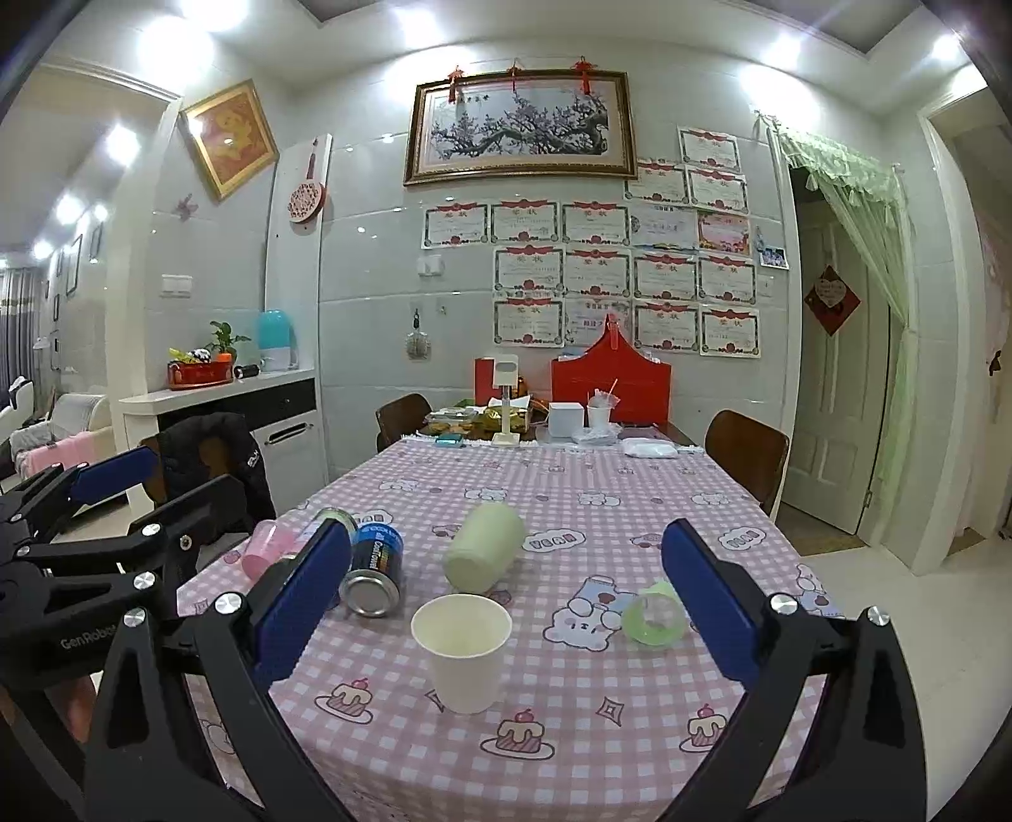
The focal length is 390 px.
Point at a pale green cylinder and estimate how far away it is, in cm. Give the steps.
Pixel: (484, 547)
Edge pixels: (457, 532), (511, 566)
Size in the image = sqrt((511 - 457)**2 + (566 - 532)**2) = 64 px
Real size ~ 7.3 cm
Distance from the camera = focal length * real size / size in the image = 390 * 7.3 / 64 = 44.5 cm
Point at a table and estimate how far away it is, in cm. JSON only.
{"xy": [633, 715], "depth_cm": 23.6}
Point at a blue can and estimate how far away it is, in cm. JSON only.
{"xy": [374, 570], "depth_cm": 35.7}
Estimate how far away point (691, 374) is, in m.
1.422
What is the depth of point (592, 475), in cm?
81.0
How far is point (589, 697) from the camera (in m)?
0.262
